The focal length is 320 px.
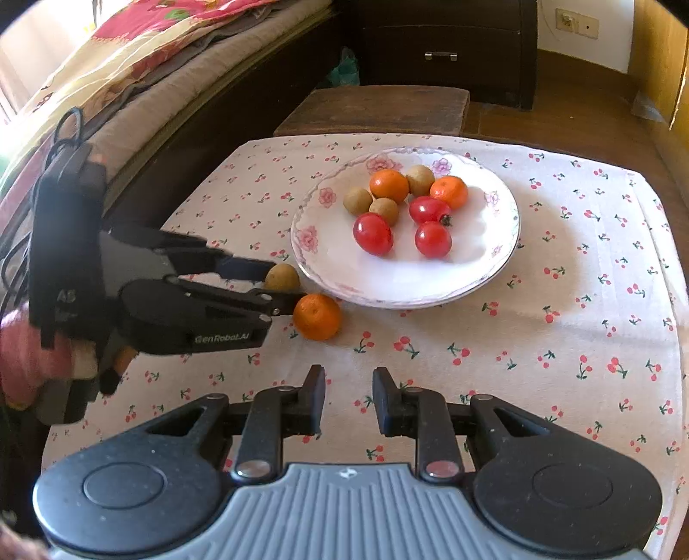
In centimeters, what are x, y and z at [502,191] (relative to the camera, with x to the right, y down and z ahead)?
(12.9, -9.0, 23.4)

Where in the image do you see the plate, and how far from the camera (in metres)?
[487, 276], 0.195 metres

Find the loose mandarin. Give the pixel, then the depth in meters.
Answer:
[318, 317], 0.216 meters

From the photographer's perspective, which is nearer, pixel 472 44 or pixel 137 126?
pixel 137 126

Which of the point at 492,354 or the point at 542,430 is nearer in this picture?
the point at 542,430

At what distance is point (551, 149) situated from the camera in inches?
24.98

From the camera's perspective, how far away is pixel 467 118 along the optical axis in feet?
2.455

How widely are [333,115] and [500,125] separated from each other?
22.27 inches

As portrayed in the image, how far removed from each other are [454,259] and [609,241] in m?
0.156

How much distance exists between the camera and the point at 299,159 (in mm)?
378

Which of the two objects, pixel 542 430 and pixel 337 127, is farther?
pixel 337 127

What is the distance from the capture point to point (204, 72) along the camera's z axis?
0.378 m

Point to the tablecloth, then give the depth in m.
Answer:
(538, 345), 0.192 m

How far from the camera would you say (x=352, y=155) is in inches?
14.06

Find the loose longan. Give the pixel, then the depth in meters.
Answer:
(282, 277), 0.245 meters

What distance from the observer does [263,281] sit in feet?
0.844

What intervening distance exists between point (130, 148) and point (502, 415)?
47.5cm

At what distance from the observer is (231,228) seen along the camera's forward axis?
327 mm

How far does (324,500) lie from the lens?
0.049 m

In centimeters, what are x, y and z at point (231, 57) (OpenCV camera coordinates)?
(-20.3, -42.1, 41.2)

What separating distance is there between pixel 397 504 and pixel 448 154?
297mm
